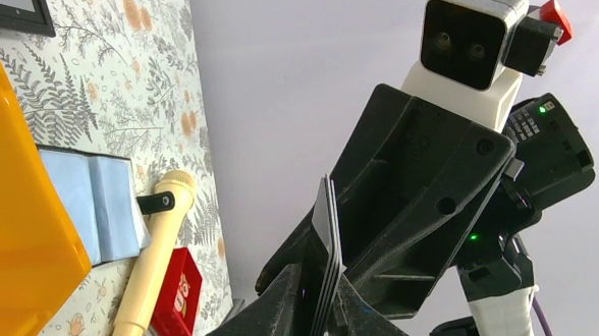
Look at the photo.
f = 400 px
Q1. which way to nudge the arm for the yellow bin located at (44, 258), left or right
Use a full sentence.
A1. Compared with the jaws, the yellow bin located at (44, 258) is off to the left.

